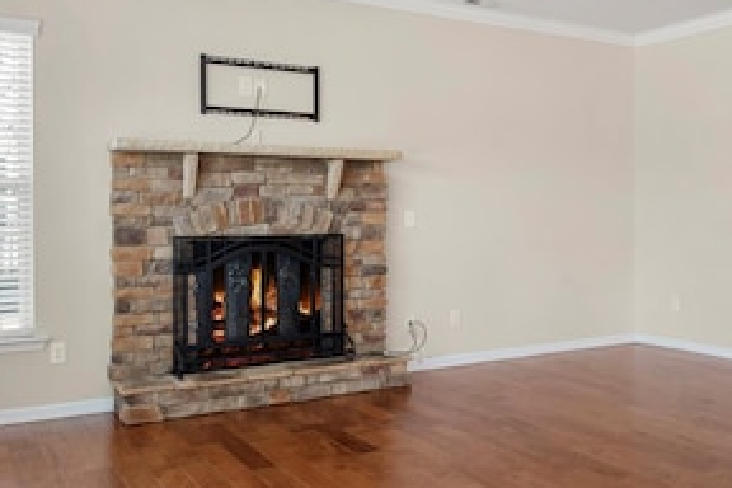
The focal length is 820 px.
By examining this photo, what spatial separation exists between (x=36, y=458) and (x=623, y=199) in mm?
4808

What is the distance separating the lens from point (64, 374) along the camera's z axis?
4.90m

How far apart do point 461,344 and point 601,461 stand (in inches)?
94.5

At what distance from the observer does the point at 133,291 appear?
494cm

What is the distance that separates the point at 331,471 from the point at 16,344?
209 centimetres

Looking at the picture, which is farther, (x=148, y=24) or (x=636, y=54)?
(x=636, y=54)

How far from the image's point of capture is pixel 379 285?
5599 mm

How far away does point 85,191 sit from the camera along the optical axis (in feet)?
16.0

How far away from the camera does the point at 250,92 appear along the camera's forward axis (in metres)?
5.30

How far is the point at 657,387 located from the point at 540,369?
93 centimetres

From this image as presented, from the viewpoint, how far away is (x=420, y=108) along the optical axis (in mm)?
5868

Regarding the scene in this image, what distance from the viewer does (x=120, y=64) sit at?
4979 millimetres

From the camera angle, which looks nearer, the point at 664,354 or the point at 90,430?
the point at 90,430

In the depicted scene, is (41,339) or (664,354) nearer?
(41,339)

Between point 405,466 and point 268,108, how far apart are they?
103 inches

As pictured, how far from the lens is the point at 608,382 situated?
5.30 metres

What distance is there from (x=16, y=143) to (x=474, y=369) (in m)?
3.26

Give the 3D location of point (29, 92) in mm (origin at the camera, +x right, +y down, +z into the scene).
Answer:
(-1823, -838, 4757)

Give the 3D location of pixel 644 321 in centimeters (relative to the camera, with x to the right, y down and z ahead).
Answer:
(240, 67, 679)

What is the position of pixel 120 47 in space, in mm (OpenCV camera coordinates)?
(-1408, -1158, 4980)

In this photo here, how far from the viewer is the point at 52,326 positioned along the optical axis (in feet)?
15.9
